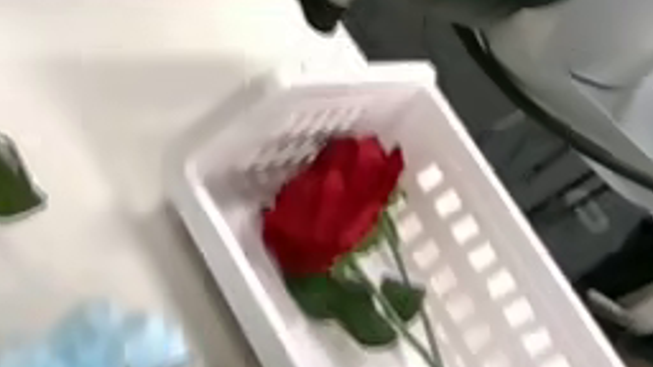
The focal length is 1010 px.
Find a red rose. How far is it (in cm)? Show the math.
Position in the image: (343, 192)
Edges: (304, 172), (365, 237)
Apparent size = √((365 − 304)² + (237 − 172)²) = 89 px
True size ≈ 6.2 cm
Distance = focal length × true size / apparent size = 1010 × 6.2 / 89 = 70.4 cm
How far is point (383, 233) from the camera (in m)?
0.77
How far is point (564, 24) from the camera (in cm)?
30.2
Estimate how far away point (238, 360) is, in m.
0.64
